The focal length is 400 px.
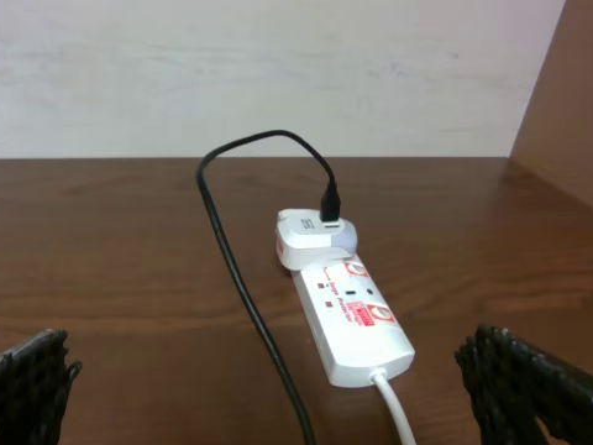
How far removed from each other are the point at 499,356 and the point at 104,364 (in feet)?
0.874

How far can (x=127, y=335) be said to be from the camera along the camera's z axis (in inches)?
11.58

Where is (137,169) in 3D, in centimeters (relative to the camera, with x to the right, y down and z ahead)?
(-22.4, -7.4, 54.4)

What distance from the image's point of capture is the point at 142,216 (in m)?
0.440

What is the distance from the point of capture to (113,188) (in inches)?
19.35

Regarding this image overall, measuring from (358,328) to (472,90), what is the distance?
1.683ft

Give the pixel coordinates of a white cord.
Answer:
(397, 402)

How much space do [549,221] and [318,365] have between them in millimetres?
401

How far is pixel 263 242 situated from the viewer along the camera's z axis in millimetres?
420

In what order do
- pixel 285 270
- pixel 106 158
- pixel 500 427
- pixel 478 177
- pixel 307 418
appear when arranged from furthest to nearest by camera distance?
pixel 478 177 > pixel 106 158 > pixel 285 270 > pixel 307 418 > pixel 500 427

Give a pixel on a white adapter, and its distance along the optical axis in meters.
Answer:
(307, 235), 0.346 meters

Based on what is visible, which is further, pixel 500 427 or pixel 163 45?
pixel 163 45

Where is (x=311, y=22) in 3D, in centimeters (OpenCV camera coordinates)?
(2.0, -27.1, 54.6)

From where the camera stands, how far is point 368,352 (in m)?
0.284

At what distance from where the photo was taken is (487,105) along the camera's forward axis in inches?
26.73

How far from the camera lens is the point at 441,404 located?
283 mm

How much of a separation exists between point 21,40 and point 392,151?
555 millimetres

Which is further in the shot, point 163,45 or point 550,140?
point 550,140

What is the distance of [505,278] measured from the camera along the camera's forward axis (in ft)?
1.376
